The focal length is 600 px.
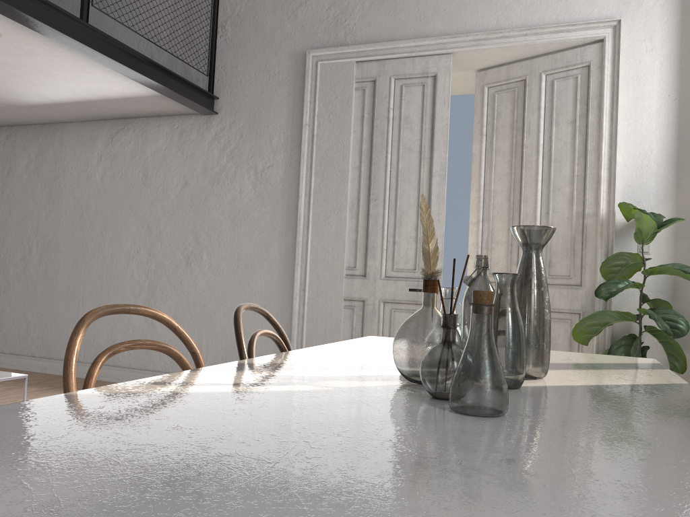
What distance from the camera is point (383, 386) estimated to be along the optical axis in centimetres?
127

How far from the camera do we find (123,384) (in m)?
1.14

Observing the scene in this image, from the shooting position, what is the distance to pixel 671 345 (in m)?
3.66

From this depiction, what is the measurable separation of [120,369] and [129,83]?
2.55 metres

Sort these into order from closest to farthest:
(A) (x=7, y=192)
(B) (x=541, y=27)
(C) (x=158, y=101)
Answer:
(B) (x=541, y=27) < (C) (x=158, y=101) < (A) (x=7, y=192)

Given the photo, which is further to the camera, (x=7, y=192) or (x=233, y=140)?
(x=7, y=192)

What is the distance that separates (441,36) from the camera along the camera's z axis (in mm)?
4550

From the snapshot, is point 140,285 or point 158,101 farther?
point 140,285

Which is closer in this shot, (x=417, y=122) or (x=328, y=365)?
(x=328, y=365)

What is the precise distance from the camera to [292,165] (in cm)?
500

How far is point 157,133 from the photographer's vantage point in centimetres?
550

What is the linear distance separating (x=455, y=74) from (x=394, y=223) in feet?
4.71

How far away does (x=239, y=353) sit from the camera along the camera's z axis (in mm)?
1659

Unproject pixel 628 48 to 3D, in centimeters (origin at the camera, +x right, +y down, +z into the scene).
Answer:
(196, -149, 413)

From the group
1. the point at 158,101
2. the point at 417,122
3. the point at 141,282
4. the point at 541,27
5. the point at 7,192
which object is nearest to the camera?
the point at 541,27

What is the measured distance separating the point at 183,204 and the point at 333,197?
1.45 m

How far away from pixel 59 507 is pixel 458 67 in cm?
487

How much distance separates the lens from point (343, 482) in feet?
2.07

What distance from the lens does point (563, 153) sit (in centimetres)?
437

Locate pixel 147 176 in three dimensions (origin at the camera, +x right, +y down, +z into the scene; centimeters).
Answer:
(-183, -81, 552)

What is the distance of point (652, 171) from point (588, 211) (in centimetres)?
48

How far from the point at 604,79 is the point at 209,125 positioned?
10.6ft

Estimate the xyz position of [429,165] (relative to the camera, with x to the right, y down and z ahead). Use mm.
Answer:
(654, -762, 4622)
